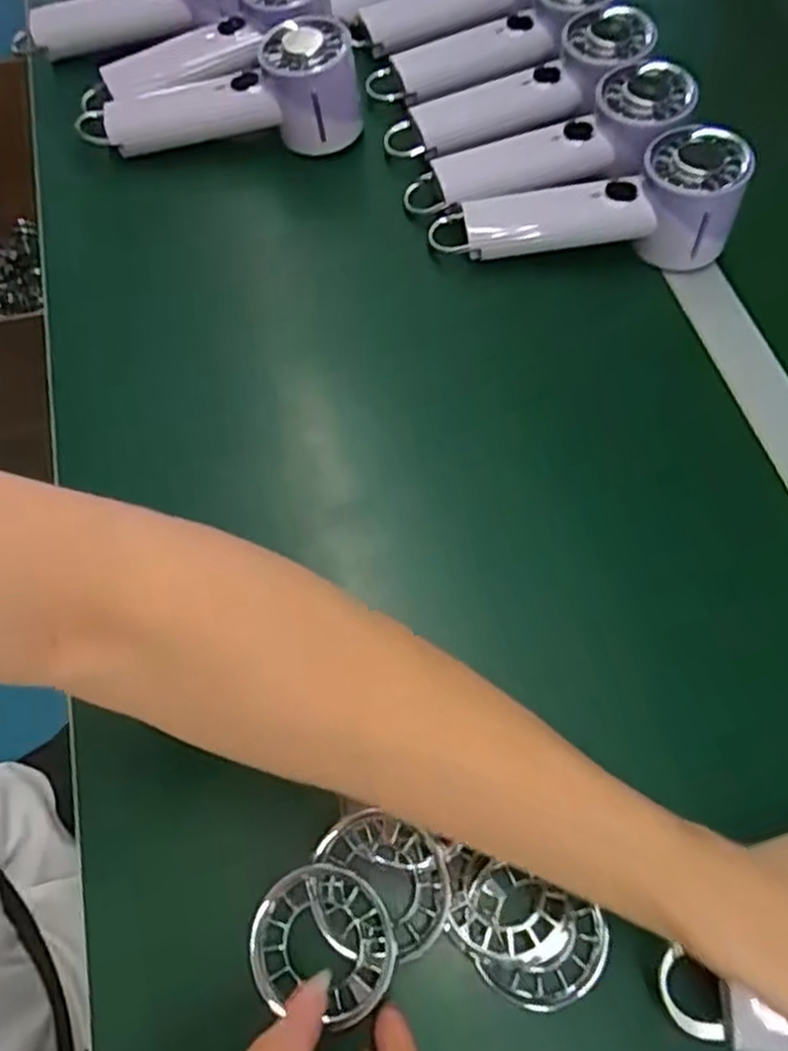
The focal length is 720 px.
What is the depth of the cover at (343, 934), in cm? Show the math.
Edges: (331, 863), (331, 1031)
True size ~ 6.8 cm
Apparent size = 1031 - 863 = 168 px
Distance = focal length * true size / apparent size = 720 * 6.8 / 168 = 29.1 cm
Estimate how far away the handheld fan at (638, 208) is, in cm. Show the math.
Edges: (434, 252), (746, 140)
True size ~ 21.8 cm
Apparent size = sqrt((746 - 434)**2 + (252 - 140)**2) = 331 px
Distance = focal length * true size / apparent size = 720 * 21.8 / 331 = 47.4 cm
